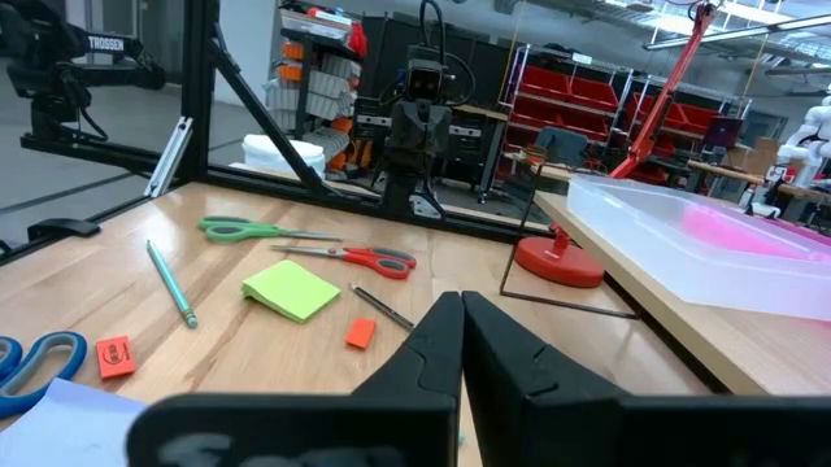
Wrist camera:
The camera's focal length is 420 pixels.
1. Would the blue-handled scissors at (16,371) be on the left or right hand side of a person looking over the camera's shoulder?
Left
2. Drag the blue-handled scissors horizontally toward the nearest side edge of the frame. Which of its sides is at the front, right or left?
Left
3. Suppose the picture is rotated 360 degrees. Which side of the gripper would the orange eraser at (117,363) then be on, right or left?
Left
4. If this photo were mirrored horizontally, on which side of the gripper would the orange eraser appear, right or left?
Right
